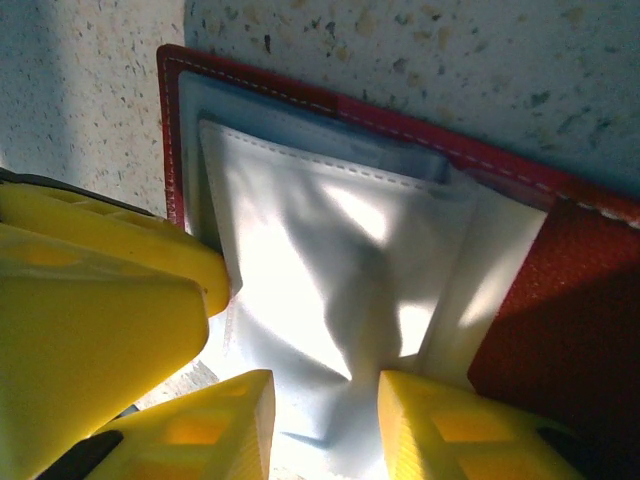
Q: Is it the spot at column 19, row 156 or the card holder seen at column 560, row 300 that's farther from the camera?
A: the spot at column 19, row 156
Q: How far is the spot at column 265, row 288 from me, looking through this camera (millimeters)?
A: 102 millimeters
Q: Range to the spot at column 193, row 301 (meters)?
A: 0.079 meters
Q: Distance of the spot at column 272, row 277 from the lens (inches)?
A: 3.9 inches
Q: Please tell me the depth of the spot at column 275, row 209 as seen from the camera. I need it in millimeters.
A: 88 millimeters
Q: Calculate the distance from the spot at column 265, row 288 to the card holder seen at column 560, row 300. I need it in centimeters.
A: 6.6 centimeters
